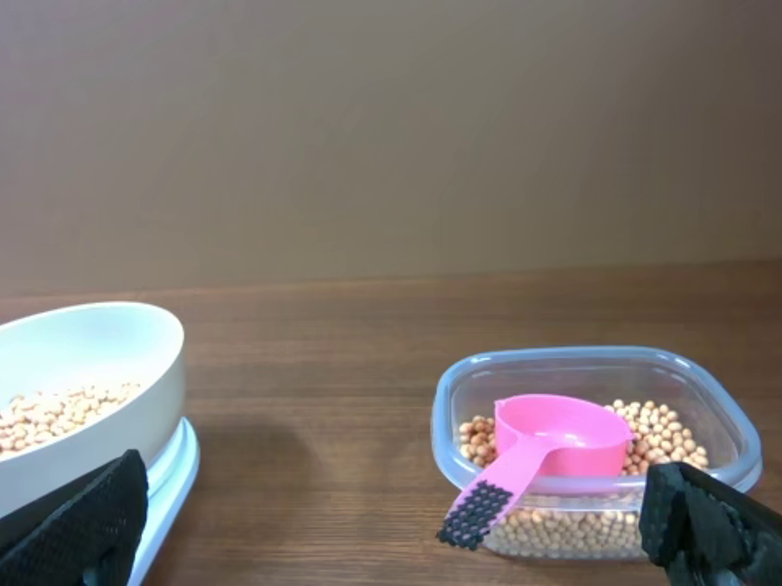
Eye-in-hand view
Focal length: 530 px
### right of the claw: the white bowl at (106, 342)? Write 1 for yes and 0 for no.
0

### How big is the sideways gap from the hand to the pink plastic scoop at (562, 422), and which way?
3.8 inches right.

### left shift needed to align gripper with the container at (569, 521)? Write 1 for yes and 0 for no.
0

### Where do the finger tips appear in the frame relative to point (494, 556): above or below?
In the frame, the finger tips are above point (494, 556).

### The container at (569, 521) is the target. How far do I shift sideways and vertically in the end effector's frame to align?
Go 3.2 inches right and 5.5 inches down.

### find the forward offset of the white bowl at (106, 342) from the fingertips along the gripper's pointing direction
10.1 inches ahead.

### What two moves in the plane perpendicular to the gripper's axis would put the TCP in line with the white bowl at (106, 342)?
Shift 8.5 inches left and 4.7 inches down.

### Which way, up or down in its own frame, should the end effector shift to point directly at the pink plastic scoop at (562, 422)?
It's down.

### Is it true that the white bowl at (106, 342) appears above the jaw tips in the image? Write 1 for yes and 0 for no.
1.

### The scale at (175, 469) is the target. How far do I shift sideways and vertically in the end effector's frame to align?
It's 5.7 inches left and 6.6 inches down.

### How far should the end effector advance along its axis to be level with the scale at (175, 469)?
Estimated 7.1 inches.

